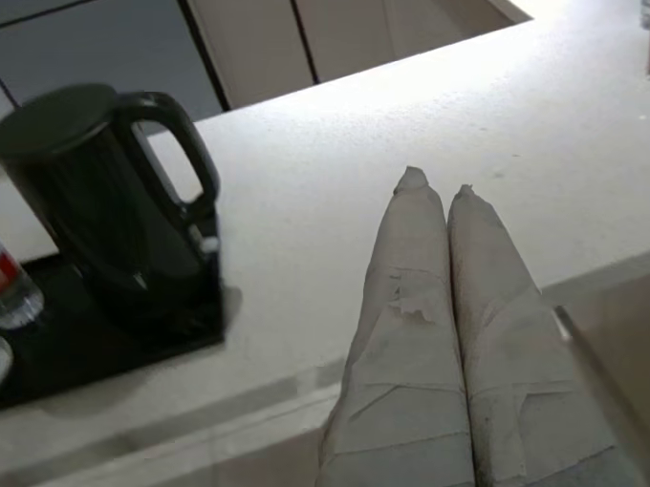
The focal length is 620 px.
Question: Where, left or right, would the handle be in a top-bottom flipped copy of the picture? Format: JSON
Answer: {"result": "left"}

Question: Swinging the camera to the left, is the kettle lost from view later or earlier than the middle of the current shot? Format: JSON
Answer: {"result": "later"}

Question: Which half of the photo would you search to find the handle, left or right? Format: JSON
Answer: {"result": "left"}

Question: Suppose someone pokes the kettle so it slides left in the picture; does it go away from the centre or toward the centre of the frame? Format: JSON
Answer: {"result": "away from the centre"}

